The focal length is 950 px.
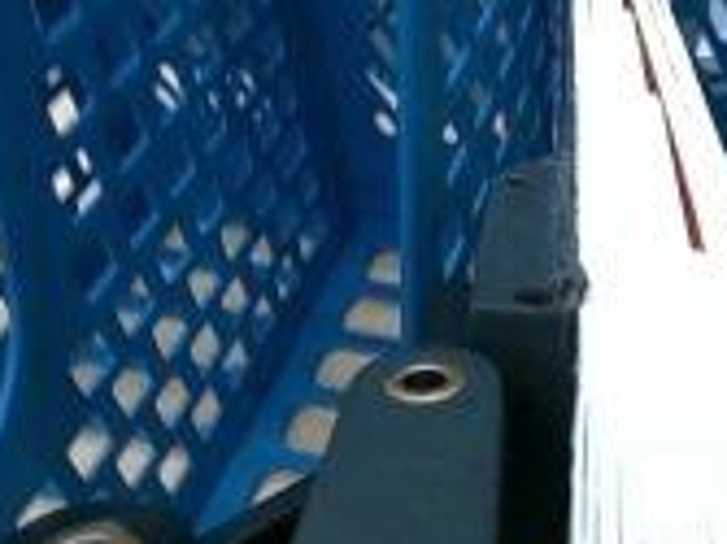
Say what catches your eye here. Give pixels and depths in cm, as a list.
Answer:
- thin white book [668, 276]: 8.0 cm

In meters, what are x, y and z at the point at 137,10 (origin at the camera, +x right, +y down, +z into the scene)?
(-0.049, -0.059, 0.223)

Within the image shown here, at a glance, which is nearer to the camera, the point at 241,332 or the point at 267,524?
the point at 267,524

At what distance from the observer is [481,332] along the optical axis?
0.261 ft

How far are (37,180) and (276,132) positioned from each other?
0.102 m

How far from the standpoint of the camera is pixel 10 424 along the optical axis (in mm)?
210

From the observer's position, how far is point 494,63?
0.635 ft

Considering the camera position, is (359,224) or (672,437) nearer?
(672,437)

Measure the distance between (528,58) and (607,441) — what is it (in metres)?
0.171

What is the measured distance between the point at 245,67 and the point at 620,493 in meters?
0.229

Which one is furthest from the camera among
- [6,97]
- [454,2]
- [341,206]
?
[341,206]

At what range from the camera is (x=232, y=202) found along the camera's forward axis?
0.276 m

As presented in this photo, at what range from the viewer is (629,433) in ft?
0.218

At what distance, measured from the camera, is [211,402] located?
0.307m

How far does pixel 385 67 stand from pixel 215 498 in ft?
0.456

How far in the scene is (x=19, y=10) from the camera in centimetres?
19.0

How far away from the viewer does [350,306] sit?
338 mm

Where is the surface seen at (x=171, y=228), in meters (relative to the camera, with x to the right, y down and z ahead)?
(-0.047, -0.012, 0.259)
